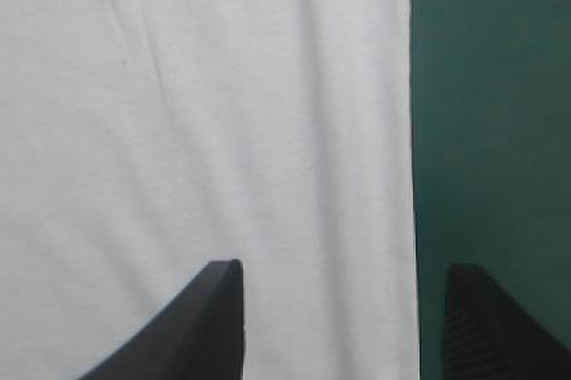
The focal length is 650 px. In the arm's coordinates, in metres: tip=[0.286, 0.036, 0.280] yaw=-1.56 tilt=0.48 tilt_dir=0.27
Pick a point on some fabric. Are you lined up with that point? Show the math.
Fabric: at (161, 33)
Spot straight below the gripper: (389, 244)
Error right in the picture ≈ -0.116 m
Error up in the picture ≈ 0.102 m
Picture right, in the arm's axes = (cos(yaw), sin(yaw)) = (cos(-1.56), sin(-1.56)) = (0.011, -1.000)
Picture up, in the arm's axes = (-sin(yaw), cos(yaw)) = (1.000, 0.011)
Move = error right × picture right + error up × picture up = -0.116 × (0.011, -1.000) + 0.102 × (1.000, 0.011) = (0.101, 0.117) m
New position = tip + move = (0.286, 0.036) + (0.101, 0.117) = (0.387, 0.153) m
Distance to move = √(0.101² + 0.117²) = 0.155 m
Lined up (within 0.02 m)? 0.155 ≥ 0.02, so no
